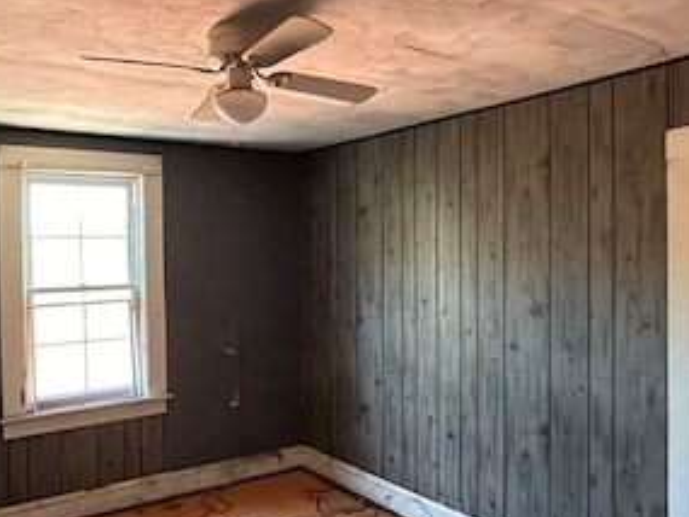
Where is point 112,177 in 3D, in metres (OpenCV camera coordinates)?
(-1.55, -0.53, 4.10)

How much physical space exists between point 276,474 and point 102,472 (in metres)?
1.36

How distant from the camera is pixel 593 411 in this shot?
3334mm

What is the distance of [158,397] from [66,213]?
1.37 meters

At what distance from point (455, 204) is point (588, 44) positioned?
53.9 inches

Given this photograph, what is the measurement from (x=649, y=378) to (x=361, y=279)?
1956 millimetres

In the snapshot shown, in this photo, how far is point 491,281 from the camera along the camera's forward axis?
3.78m

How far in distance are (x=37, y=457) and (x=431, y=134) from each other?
3.11 m

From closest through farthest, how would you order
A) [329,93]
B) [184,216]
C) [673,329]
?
[329,93]
[673,329]
[184,216]

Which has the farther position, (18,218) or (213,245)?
(213,245)

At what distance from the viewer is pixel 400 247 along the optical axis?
4.32 meters

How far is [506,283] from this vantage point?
146 inches

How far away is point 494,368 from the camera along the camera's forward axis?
379 cm

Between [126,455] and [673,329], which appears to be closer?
[673,329]

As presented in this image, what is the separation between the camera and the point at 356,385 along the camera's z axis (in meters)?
4.65

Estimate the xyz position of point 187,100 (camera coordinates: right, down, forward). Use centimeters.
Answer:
(-81, -79, 316)

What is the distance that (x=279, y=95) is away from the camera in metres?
3.28

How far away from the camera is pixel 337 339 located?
15.8 ft

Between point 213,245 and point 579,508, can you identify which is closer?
point 579,508

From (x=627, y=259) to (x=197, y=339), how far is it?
269cm

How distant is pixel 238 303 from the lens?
4713 millimetres

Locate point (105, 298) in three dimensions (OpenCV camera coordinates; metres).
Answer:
(-1.60, 0.26, 4.09)

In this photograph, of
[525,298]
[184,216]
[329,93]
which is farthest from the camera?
[184,216]
